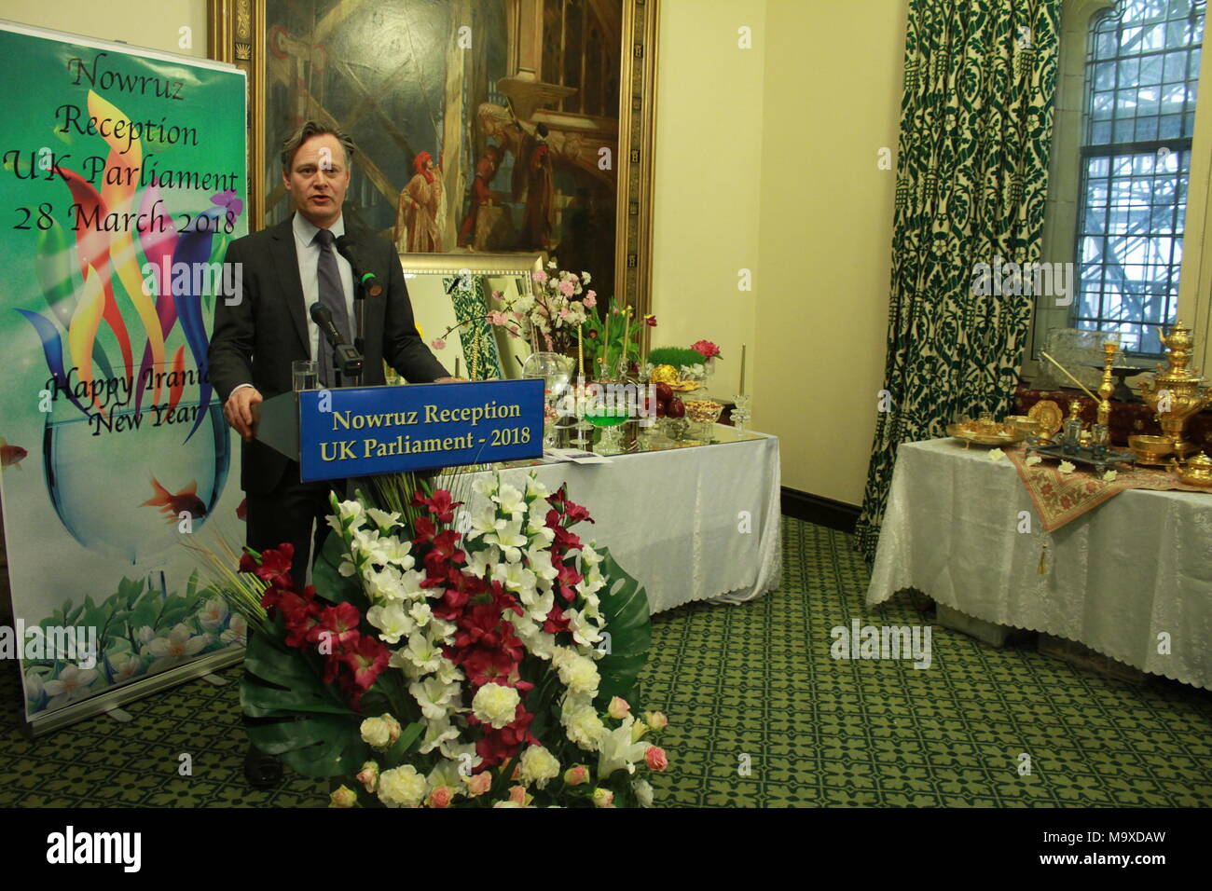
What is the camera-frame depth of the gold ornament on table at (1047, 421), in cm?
460.5
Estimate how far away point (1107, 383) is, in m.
4.355
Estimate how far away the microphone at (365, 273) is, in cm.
206.2
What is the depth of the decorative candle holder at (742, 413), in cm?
487.5
